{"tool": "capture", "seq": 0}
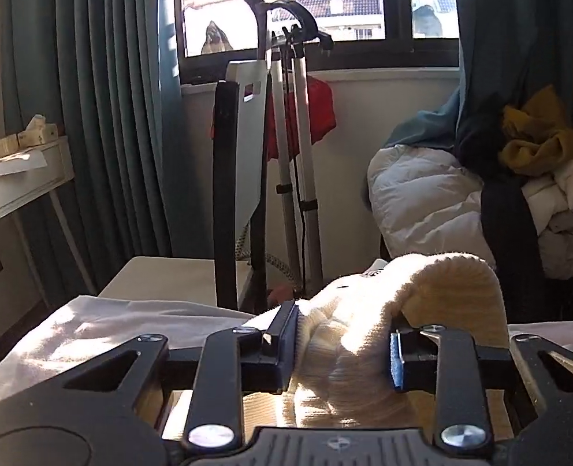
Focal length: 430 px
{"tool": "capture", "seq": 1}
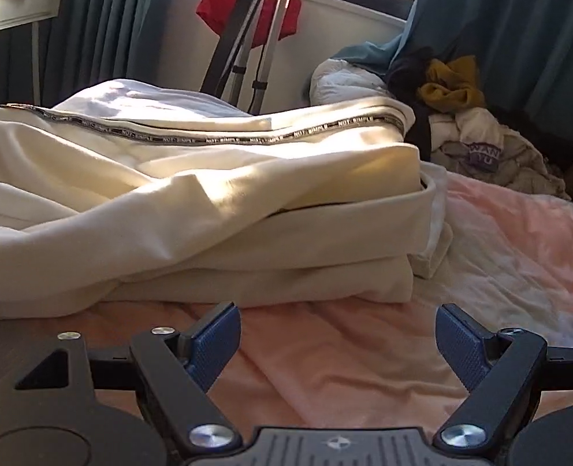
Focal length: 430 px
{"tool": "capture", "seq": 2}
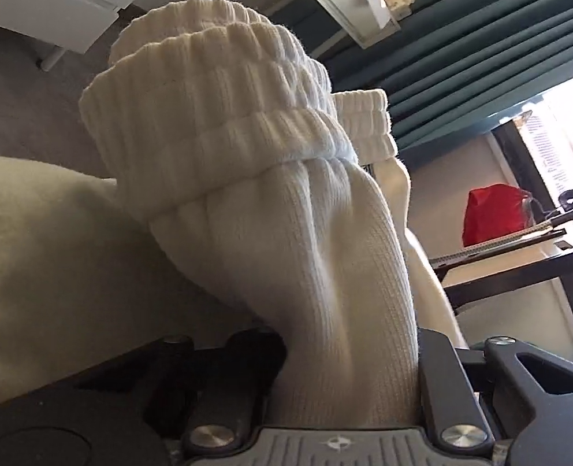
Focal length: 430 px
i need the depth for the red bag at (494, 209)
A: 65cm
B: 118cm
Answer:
B
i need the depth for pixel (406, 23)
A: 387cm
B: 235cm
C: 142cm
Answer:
C
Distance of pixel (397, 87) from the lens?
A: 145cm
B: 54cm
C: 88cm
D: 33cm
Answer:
A
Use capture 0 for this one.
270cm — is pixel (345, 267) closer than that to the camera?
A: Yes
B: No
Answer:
A
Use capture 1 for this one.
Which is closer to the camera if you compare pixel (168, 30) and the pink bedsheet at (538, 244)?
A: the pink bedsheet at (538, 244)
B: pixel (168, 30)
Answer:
A
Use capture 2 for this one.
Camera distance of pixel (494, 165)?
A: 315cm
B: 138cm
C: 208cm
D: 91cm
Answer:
B
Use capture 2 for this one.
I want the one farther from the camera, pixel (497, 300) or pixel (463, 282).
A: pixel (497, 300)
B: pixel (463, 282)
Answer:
A
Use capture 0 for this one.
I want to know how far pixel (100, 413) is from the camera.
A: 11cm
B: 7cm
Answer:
B
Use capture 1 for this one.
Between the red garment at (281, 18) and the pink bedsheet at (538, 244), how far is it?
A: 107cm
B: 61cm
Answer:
A
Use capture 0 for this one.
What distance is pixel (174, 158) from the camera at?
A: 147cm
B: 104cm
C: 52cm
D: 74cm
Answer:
A
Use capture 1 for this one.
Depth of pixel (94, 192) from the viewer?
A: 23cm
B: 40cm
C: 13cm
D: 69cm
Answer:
B
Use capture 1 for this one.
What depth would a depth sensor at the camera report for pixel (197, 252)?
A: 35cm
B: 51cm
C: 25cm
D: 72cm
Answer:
A
